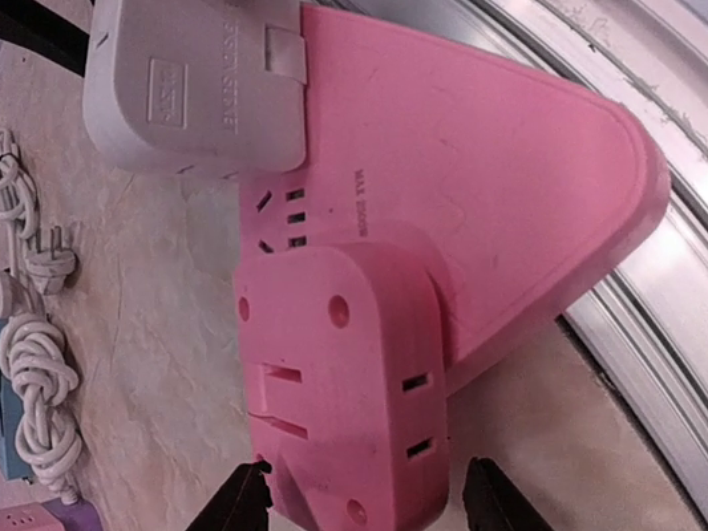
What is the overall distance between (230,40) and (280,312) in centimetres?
6.4

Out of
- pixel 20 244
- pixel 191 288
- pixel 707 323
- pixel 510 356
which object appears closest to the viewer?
pixel 707 323

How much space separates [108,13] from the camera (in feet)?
0.26

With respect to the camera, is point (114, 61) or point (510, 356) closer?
point (114, 61)

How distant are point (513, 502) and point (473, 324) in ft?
0.11

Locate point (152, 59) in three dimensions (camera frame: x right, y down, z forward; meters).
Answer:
(-0.041, -0.042, 0.083)

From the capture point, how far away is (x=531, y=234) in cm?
7.9

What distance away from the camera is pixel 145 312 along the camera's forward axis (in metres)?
0.22

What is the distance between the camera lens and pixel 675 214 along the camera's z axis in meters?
0.10

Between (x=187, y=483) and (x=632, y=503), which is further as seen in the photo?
(x=187, y=483)

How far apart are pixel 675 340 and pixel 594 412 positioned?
30 millimetres

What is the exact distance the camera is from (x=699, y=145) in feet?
0.32

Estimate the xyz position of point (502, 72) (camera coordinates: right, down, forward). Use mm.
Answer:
(28, -37, 82)

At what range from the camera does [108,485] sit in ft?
0.84

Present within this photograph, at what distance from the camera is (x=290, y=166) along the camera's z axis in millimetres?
114

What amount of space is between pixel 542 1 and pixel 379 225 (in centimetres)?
8.7

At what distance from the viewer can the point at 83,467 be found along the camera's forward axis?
0.28 m

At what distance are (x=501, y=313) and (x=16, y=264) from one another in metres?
0.37

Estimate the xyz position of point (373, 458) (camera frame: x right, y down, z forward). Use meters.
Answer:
(0.004, 0.035, 0.080)

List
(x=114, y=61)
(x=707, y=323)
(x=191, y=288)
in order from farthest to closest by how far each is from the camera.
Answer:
1. (x=191, y=288)
2. (x=707, y=323)
3. (x=114, y=61)

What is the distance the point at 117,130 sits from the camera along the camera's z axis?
0.08 metres

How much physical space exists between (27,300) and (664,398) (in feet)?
1.20
